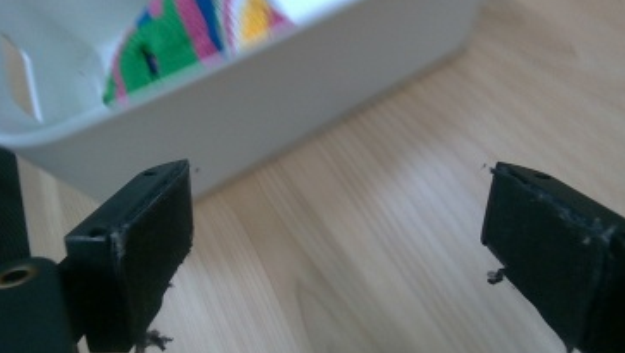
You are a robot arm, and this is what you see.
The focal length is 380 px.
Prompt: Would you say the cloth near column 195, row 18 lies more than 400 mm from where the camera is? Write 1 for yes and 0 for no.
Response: 0

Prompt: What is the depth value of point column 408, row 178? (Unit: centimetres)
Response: Approx. 21.3 cm

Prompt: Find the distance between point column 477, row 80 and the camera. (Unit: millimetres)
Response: Approx. 243 mm

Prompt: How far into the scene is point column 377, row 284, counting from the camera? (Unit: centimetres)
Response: Approx. 18.7 cm

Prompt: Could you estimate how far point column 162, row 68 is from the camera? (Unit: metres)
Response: Approx. 0.233 m

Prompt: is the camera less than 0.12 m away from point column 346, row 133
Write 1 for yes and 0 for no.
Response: 0

